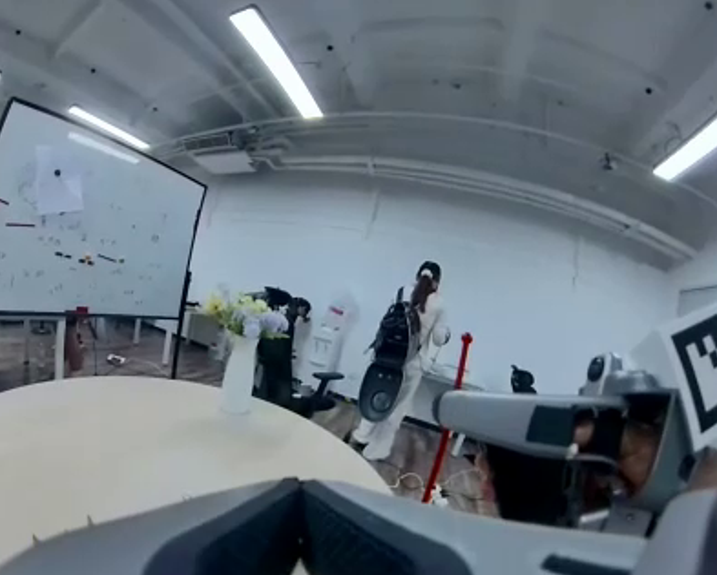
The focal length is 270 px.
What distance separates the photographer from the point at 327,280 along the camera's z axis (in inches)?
135.14

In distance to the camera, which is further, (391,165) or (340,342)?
(340,342)

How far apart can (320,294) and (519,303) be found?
231.4 centimetres

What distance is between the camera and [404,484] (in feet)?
5.571

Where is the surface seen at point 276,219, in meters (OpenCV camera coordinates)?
(-1.107, -0.965, 3.732)

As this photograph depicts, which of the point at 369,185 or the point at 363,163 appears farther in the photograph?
the point at 369,185

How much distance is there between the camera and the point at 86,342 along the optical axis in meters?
2.079

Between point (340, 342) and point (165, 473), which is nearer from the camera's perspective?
point (165, 473)

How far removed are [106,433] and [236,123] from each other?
4.189 metres

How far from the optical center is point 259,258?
144.55 inches

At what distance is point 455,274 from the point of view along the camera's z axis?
10.425 ft

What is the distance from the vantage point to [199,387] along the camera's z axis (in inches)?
30.59

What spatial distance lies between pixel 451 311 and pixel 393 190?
5.306 ft

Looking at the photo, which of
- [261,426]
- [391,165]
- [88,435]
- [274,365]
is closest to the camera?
[88,435]

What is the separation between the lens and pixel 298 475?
0.489 metres

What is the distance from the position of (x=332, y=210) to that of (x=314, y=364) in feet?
6.434

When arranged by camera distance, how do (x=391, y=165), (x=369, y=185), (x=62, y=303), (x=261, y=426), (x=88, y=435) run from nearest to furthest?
(x=88, y=435), (x=261, y=426), (x=62, y=303), (x=391, y=165), (x=369, y=185)

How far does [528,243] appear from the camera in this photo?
122.07 inches

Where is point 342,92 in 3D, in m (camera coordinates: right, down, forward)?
(-0.104, -2.217, 2.916)

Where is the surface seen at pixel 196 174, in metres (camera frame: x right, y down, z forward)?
(-2.682, -2.076, 4.191)

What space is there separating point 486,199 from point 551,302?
1.372 m

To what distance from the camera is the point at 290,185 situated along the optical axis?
3.788m

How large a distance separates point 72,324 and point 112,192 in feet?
3.487
